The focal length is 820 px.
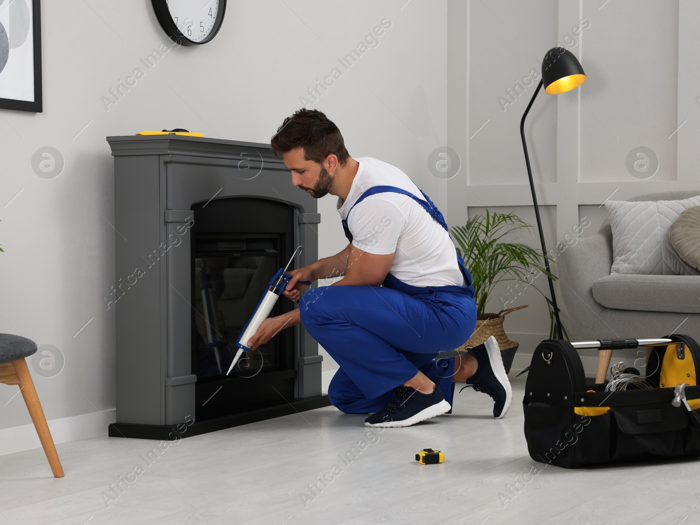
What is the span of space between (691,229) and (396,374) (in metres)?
1.59

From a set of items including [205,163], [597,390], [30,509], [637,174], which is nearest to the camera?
[30,509]

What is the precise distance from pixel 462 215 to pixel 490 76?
0.79 meters

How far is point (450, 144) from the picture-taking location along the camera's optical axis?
4757mm

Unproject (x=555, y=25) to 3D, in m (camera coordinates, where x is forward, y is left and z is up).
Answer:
(4.40, -1.10, 1.27)

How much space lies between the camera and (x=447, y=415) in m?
3.07

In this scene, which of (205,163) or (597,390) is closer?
(597,390)

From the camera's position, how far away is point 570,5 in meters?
4.33

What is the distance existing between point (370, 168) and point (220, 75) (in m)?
0.88

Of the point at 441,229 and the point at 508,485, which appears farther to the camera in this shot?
the point at 441,229

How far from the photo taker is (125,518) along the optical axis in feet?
5.95

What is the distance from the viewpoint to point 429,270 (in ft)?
9.21

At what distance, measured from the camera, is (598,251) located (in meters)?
3.70

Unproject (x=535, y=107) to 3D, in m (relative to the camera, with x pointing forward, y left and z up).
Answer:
(4.46, -1.00, 0.84)

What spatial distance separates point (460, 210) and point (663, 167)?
112cm

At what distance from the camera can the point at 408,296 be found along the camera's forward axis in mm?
2777

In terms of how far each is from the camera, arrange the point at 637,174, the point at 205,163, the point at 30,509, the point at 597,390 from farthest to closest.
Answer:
the point at 637,174 > the point at 205,163 > the point at 597,390 > the point at 30,509

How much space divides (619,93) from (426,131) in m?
1.02

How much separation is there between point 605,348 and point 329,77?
6.62 feet

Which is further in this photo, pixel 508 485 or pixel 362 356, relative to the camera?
pixel 362 356

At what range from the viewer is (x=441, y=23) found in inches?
185

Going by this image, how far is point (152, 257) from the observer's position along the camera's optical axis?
8.81ft

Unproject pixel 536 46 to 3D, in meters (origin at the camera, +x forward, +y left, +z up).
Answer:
(4.46, -1.01, 1.17)
